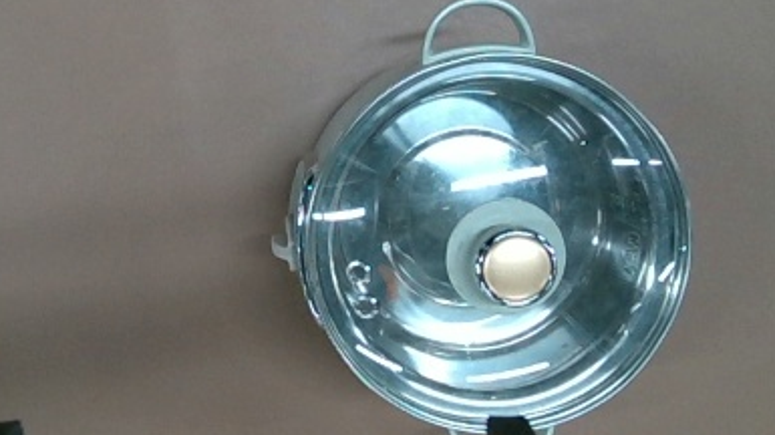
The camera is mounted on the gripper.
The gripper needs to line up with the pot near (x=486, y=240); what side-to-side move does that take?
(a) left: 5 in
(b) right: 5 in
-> (b)
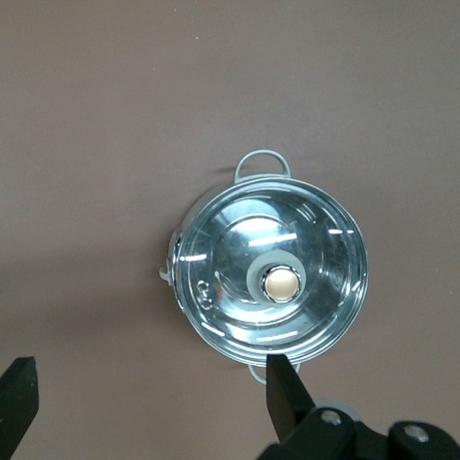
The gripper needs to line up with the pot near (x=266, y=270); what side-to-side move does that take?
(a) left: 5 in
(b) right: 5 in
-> (b)
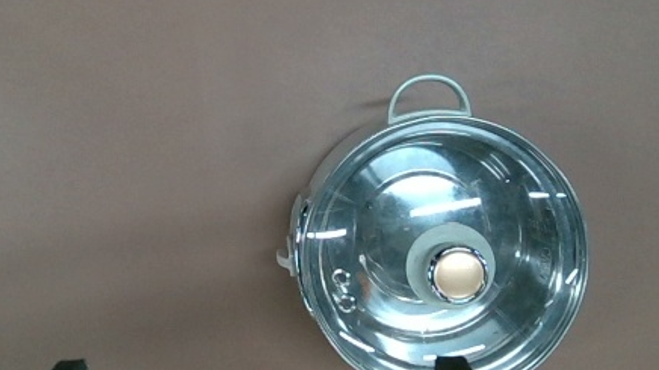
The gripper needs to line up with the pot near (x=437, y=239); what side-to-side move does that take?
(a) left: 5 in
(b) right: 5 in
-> (b)
